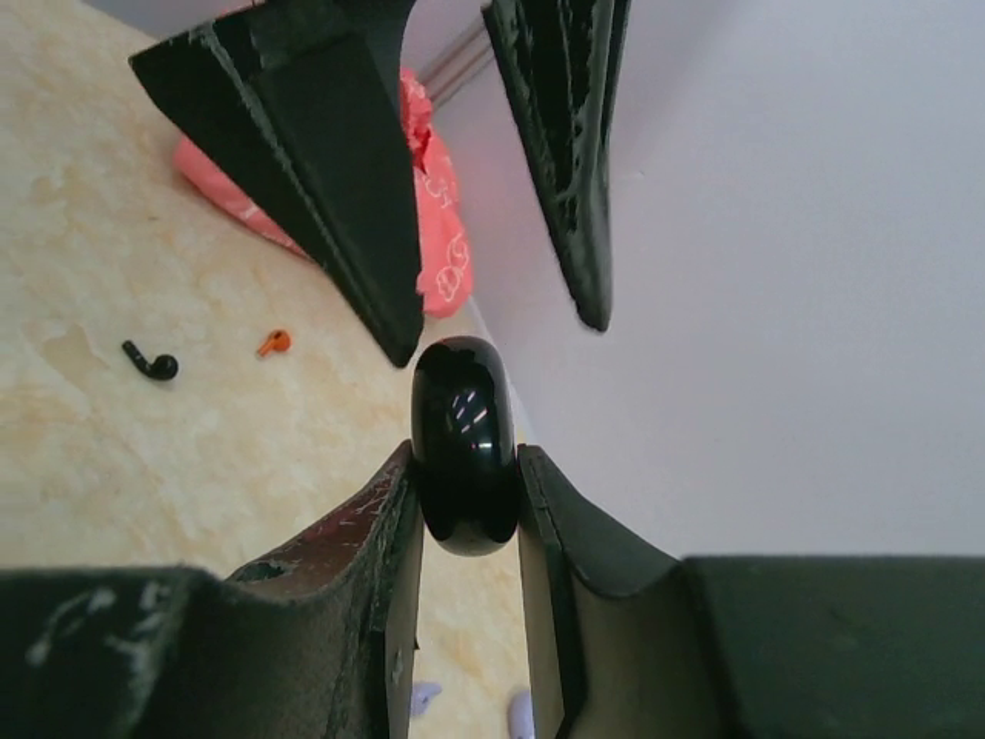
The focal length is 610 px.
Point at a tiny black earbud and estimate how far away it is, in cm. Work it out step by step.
Location: (162, 370)
Endpoints: (127, 355), (176, 372)
Apparent size = sqrt((176 - 127)**2 + (372 - 355)**2) = 52 px
True size ~ 2.8 cm
Distance = focal length * true size / apparent size = 610 * 2.8 / 52 = 32.8 cm
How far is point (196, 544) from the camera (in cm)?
31.9
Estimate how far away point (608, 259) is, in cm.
11.5
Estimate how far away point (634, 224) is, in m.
0.658
